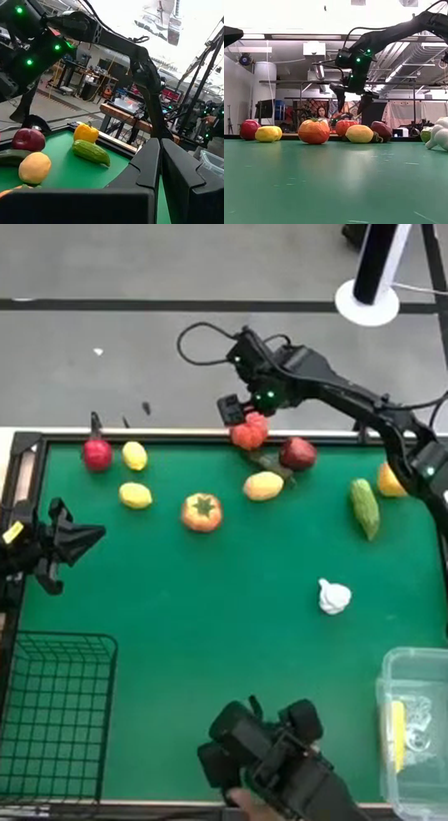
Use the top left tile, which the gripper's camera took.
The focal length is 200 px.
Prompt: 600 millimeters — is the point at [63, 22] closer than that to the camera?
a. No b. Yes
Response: b

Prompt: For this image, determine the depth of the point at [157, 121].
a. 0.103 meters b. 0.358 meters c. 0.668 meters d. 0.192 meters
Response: c

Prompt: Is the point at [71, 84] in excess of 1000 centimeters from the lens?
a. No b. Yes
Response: a

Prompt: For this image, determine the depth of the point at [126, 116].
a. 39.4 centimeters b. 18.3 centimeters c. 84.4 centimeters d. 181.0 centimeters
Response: d

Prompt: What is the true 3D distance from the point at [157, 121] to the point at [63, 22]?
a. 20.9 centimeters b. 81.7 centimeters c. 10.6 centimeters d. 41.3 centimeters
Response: d

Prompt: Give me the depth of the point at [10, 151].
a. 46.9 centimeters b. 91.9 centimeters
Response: a

